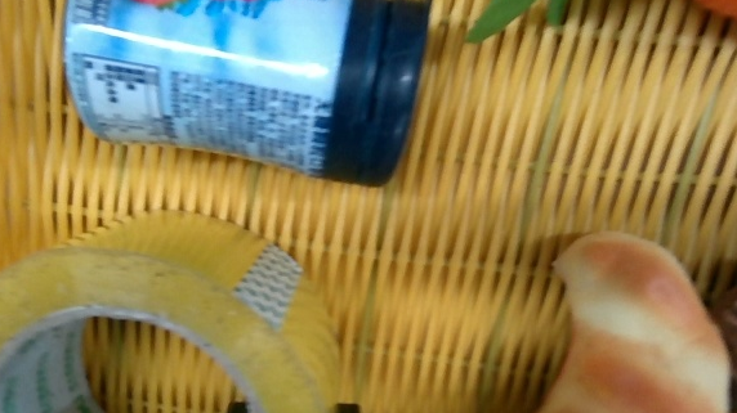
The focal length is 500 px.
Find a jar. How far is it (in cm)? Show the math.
Pixel: (235, 64)
Edge pixels: (65, 34), (416, 91)
Size in pixels = √((416 - 65)² + (91 - 34)²) = 356 px
Actual size ≈ 7.8 cm
Distance = focal length · actual size / size in pixels = 500 · 7.8 / 356 = 11.0 cm
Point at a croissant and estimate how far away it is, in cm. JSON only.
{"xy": [634, 380], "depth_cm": 14.2}
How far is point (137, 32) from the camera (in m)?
0.108
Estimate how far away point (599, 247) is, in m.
0.146
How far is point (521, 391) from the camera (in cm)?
17.6
